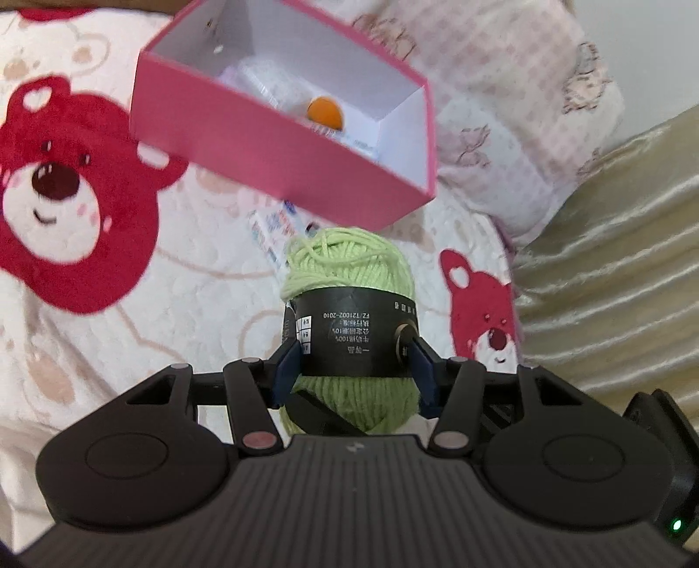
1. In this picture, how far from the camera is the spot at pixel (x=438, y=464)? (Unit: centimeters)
5.3 cm
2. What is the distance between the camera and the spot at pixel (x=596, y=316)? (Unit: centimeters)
61.7 cm
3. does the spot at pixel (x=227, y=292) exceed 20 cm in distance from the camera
yes
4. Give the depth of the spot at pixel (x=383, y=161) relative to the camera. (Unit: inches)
15.9 in
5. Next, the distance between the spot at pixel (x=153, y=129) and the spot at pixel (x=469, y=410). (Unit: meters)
0.312 m
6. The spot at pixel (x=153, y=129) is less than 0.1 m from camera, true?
no
